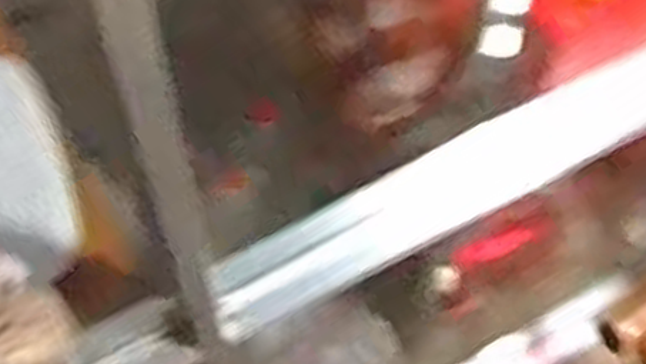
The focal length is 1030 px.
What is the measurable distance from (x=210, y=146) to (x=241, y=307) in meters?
0.671

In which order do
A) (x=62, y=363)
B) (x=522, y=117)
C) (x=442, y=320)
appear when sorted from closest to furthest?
(x=62, y=363), (x=522, y=117), (x=442, y=320)

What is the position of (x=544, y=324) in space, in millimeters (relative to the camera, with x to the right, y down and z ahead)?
(333, 214, 1531)

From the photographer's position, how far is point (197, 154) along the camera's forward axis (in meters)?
1.492

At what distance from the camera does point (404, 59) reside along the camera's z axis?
1.443m

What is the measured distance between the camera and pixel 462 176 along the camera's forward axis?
928 mm

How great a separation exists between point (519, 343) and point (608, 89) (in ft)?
2.140

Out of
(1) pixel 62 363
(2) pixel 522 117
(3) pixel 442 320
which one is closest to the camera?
(1) pixel 62 363

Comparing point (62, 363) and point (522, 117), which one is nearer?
point (62, 363)

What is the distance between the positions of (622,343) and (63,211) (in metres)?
0.488

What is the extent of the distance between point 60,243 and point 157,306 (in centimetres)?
11.2

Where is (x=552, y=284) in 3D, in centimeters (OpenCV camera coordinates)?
(35.1, 15.6, 155.4)

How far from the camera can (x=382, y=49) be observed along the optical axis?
1448 mm

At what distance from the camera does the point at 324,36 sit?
4.800 ft

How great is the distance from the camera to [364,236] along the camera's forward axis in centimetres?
88.4

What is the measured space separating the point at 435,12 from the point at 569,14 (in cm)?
18.7

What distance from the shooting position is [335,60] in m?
1.467

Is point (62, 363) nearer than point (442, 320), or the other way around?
point (62, 363)

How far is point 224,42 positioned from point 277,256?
682mm

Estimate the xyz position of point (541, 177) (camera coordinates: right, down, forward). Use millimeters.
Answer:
(201, -4, 944)

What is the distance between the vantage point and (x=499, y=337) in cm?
153.7

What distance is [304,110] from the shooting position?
1.479 m
